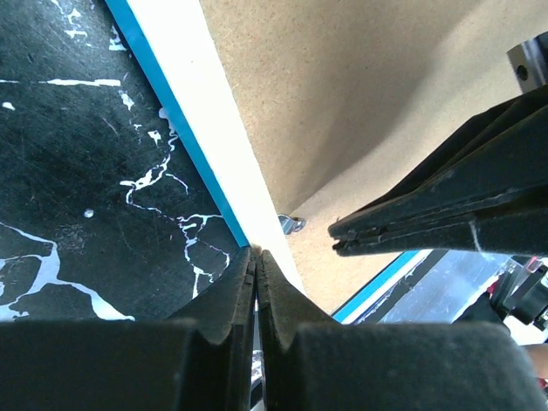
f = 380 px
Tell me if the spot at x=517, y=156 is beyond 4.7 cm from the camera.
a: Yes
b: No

a

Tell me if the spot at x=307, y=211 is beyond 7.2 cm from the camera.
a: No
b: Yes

b

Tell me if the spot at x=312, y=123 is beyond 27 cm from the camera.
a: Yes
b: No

b

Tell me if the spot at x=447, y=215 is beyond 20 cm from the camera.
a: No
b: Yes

a

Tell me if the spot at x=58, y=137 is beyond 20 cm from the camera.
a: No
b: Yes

a

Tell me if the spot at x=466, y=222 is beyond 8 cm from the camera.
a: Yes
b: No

a

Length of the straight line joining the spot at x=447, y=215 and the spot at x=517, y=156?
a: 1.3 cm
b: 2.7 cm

b

